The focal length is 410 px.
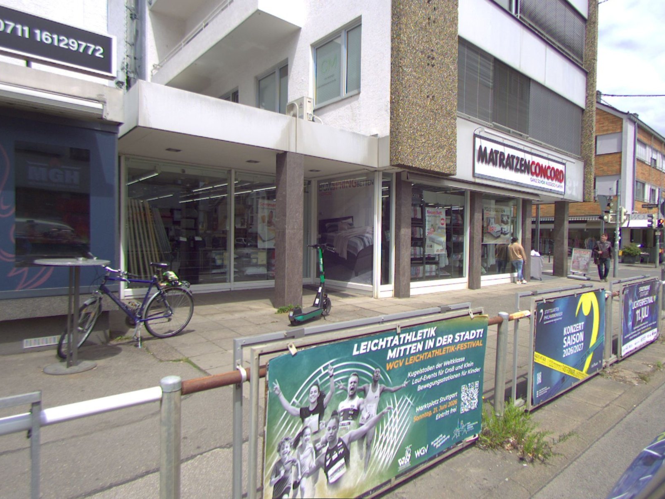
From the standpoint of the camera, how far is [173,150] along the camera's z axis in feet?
25.6

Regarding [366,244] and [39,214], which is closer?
[39,214]

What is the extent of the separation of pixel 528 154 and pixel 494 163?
211cm

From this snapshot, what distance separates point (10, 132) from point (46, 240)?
121cm

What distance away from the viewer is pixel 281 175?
7.70m

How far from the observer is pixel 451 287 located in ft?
37.5

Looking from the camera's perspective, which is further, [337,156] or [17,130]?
[337,156]

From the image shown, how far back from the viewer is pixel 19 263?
466 cm

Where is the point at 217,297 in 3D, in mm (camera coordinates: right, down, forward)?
(-2429, 971, 8719)

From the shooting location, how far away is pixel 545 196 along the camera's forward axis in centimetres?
1556

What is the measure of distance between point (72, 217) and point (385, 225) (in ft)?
24.6

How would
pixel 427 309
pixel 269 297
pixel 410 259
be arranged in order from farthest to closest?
pixel 410 259 → pixel 269 297 → pixel 427 309

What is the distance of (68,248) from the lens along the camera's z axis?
16.3 ft

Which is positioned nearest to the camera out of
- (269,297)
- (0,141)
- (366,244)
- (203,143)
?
(0,141)

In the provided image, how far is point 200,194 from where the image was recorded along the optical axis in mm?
14629

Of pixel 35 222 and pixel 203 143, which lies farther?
pixel 203 143

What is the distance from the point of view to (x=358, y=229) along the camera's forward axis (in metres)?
10.0

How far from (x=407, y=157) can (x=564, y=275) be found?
1055cm

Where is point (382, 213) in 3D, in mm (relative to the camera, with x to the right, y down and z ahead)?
(1158, -781, 9490)

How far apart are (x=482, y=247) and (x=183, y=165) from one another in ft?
27.3

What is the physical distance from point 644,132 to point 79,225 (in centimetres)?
3626

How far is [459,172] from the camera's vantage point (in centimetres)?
1057

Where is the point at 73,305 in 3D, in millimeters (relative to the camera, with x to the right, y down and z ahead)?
(-2989, 618, 4726)
